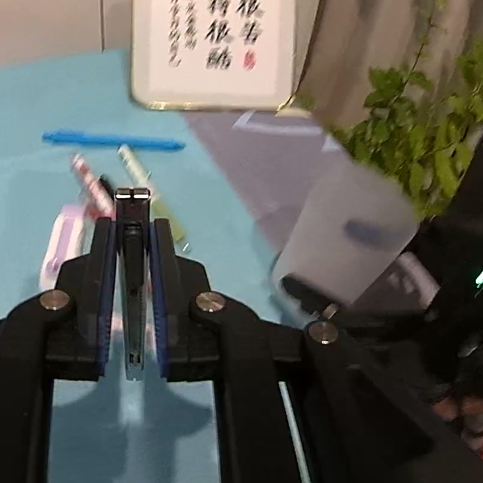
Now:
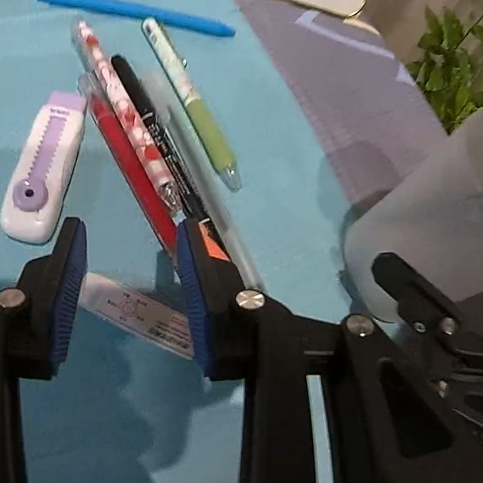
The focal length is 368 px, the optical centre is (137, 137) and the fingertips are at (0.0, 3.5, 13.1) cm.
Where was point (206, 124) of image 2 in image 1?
[166, 213]
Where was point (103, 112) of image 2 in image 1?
[96, 215]
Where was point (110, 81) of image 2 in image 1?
[99, 195]
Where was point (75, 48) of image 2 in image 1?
[73, 174]
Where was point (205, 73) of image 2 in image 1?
[164, 179]
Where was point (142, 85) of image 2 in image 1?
[120, 193]
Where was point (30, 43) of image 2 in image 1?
[41, 172]
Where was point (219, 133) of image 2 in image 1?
[175, 218]
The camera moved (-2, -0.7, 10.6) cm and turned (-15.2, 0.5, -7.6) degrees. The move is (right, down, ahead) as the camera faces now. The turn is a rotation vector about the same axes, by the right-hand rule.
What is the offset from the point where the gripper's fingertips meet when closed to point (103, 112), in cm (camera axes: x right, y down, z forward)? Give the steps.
Same point in image 1: (96, 215)
Lens distortion: too large to triangulate
Estimated depth ≈ 19.0 cm
Right of the camera = (x - centre x) · depth / focal length = (103 - 137) · 19.0 / 368 = -1.8 cm
Down from the camera = (y - centre y) · depth / focal length = (112 - 137) · 19.0 / 368 = -1.3 cm
Offset = (right, down, depth) - fingertips = (-1.8, -1.3, 19.0) - (0.0, 3.5, 13.1) = (-1.8, -4.8, 5.9) cm
Between the fingers? no
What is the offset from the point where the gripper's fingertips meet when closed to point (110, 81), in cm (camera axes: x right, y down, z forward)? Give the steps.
Same point in image 1: (99, 195)
Lens distortion: small
Without the rotation = (99, 195) rotated by (15.2, -0.5, 7.6) degrees = (95, 91)
Disparity in x = 95 - 110 = -15 px
Pixels from centre = 95 - 137 = -42 px
Depth = (focal length · move right - pixels from centre · move ahead) / disparity = (368 · (-2) - (-42) · 10.6) / (-15) = (-736 - (-445.2)) / (-15) = -290.8 / (-15) = 19.4 cm
Right of the camera = (x - centre x) · depth / focal length = (110 - 137) · 19.4 / 368 = -1.4 cm
Down from the camera = (y - centre y) · depth / focal length = (81 - 137) · 19.4 / 368 = -3.0 cm
Offset = (right, down, depth) - fingertips = (-1.4, -3.0, 19.4) - (0.0, 3.5, 13.1) = (-1.4, -6.5, 6.3) cm
Between the fingers? no
